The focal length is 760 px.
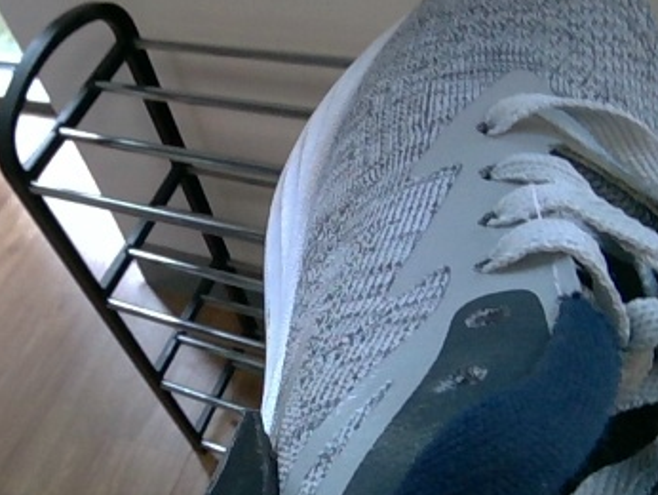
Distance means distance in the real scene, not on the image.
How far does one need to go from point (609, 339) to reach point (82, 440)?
104.1cm

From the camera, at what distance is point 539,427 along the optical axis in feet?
0.224

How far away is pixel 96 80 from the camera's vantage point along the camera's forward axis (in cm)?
56.6

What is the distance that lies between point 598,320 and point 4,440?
110.3 centimetres

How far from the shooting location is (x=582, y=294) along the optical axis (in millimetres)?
88

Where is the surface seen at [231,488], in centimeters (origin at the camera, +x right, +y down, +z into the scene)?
(-1.0, 2.5, 7.8)

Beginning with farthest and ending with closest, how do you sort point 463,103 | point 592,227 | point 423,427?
1. point 463,103
2. point 592,227
3. point 423,427

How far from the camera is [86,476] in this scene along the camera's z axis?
98.3 centimetres

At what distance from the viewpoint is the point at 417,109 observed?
14.0 centimetres

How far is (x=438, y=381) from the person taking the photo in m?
0.080

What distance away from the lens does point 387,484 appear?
0.238ft

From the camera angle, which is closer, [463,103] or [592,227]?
[592,227]

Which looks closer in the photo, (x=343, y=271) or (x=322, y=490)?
(x=322, y=490)

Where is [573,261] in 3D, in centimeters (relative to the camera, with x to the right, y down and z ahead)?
(2.8, 0.2, 9.2)

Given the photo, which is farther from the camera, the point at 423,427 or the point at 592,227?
the point at 592,227

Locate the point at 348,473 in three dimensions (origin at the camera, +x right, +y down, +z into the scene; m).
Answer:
(0.002, 0.023, 0.078)

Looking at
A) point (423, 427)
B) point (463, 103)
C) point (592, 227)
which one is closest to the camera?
point (423, 427)

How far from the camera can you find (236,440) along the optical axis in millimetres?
88

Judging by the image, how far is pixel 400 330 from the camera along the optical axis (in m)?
0.091

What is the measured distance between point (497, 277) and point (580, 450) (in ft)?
0.088

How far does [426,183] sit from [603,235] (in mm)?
26

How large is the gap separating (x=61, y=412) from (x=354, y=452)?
107.1 cm
